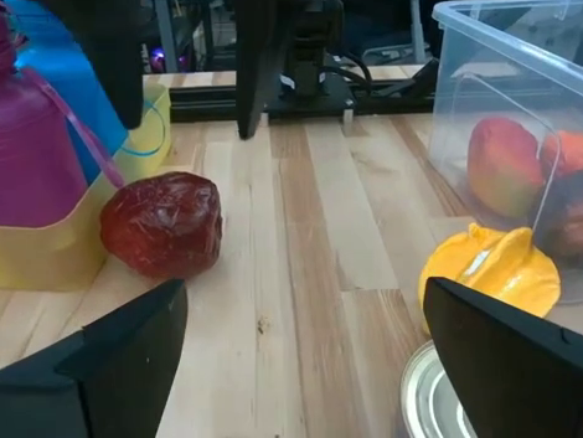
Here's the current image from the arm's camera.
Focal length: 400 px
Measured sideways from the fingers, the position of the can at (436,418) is 6.0 cm right.
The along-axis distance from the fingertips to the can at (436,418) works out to 3.9 cm.
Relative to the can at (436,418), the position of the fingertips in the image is higher.
